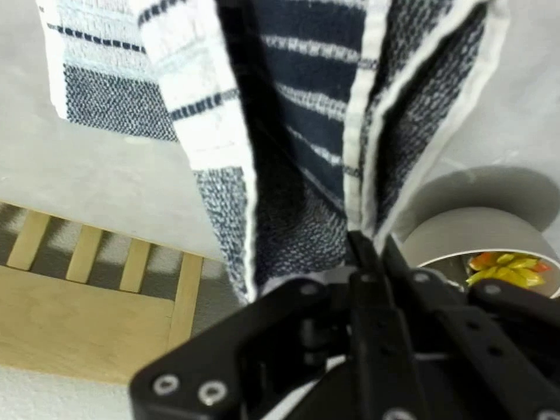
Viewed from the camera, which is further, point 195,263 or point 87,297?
point 195,263

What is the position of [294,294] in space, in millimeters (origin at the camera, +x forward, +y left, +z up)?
(116, -4, -23)

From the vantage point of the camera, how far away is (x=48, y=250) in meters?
0.515

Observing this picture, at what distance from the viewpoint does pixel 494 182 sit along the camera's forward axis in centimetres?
38.7

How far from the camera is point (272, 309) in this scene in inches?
4.34

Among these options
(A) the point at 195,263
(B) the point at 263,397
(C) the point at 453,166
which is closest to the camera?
(B) the point at 263,397

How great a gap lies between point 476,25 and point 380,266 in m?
0.085

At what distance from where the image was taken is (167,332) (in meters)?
0.530

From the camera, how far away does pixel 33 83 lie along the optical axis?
34.3 cm

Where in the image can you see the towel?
[356,146]

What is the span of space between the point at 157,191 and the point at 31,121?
0.123m

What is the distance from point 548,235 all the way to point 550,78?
8.37 inches

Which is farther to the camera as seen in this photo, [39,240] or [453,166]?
[39,240]

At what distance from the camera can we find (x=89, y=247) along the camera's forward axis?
532 millimetres

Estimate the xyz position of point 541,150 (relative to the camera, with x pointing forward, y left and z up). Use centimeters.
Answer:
(35.3, -22.0, 5.0)

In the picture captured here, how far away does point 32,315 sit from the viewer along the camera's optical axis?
481 mm

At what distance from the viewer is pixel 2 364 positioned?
453mm

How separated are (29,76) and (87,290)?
0.872 ft
